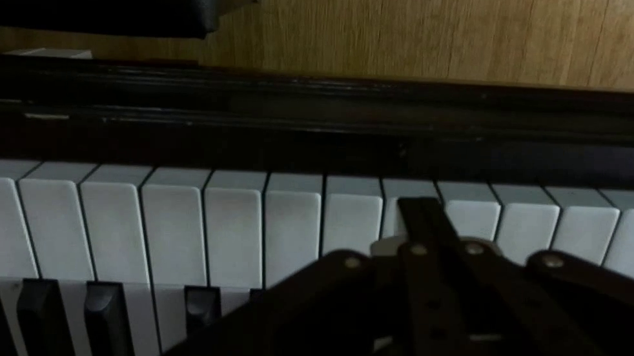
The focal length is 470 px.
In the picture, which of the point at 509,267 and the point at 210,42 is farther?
the point at 210,42

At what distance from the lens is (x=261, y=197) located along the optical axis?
7.36 inches

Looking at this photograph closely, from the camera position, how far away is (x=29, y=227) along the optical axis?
194 millimetres

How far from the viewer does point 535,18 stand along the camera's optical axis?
2.784 ft

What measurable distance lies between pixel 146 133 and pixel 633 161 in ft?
0.663

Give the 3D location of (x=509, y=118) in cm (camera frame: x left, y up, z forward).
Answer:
(-8.6, 2.7, 20.9)

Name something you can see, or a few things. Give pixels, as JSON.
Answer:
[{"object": "white key", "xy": [409, 189]}]

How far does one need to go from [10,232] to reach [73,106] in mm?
57

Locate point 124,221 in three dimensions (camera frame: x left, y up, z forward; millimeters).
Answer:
(77, -17, 192)

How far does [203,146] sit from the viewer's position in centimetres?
19.7

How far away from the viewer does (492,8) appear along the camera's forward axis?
0.845 meters

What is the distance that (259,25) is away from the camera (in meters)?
0.865

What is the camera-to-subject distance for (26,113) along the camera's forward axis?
0.194 metres

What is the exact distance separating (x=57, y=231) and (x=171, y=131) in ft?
0.200

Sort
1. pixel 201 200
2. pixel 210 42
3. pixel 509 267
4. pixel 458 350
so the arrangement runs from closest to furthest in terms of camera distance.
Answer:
pixel 458 350 → pixel 509 267 → pixel 201 200 → pixel 210 42

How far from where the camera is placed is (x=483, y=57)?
877 millimetres

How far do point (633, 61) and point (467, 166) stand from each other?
885mm

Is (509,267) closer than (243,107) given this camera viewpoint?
Yes
